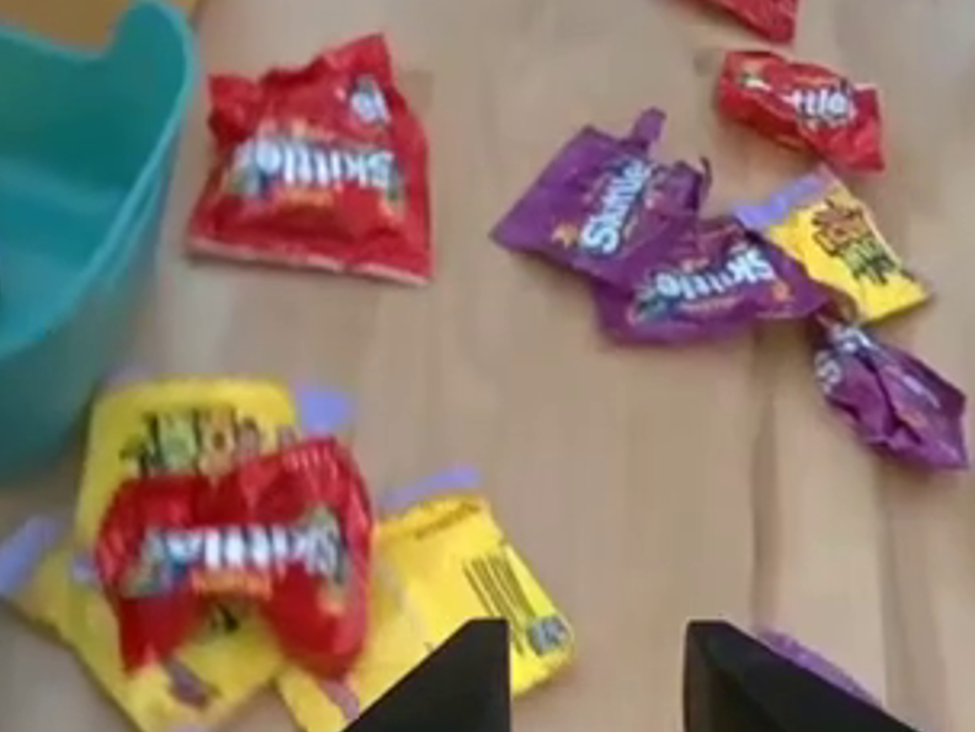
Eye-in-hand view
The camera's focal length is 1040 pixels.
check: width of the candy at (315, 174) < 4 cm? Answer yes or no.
no
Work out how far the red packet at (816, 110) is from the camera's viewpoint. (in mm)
461 mm
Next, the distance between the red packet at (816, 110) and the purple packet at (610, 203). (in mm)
130 mm
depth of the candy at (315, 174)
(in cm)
36 cm
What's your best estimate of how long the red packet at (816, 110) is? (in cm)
8 cm
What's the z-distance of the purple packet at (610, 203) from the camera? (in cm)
40 cm
